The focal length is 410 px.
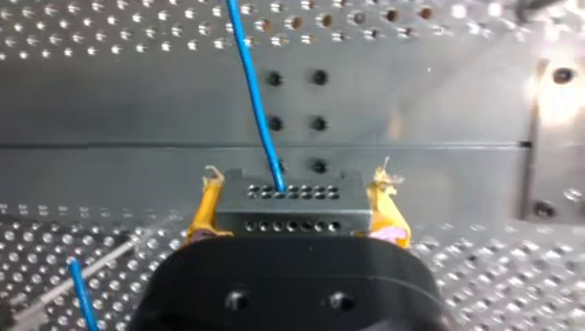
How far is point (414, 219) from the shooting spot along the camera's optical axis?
0.281m

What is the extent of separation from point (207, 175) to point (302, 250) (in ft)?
0.772

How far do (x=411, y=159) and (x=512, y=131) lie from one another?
6.1 centimetres

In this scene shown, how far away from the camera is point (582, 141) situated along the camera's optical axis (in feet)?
0.797

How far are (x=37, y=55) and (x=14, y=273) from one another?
0.200 metres

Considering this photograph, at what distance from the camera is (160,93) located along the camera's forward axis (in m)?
0.300

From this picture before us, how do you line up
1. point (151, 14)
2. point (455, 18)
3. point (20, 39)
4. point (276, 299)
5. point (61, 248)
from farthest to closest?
point (61, 248), point (20, 39), point (151, 14), point (455, 18), point (276, 299)

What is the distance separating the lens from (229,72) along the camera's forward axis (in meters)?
0.285

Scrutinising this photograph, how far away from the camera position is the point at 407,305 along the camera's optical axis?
0.234 feet

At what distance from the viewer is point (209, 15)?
0.279 metres

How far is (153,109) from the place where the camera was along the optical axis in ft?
0.999

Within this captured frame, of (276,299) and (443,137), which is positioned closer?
(276,299)

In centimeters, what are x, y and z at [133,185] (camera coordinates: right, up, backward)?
(-12.4, -1.2, -32.5)

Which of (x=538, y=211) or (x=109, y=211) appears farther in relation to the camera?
(x=109, y=211)

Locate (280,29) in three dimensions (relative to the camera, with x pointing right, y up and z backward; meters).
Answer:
(-0.007, 0.092, -0.270)

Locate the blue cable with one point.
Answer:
(251, 90)

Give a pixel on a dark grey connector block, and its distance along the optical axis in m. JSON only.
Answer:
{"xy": [290, 206], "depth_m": 0.110}

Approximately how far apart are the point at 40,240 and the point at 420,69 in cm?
33.7

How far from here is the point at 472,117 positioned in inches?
10.12
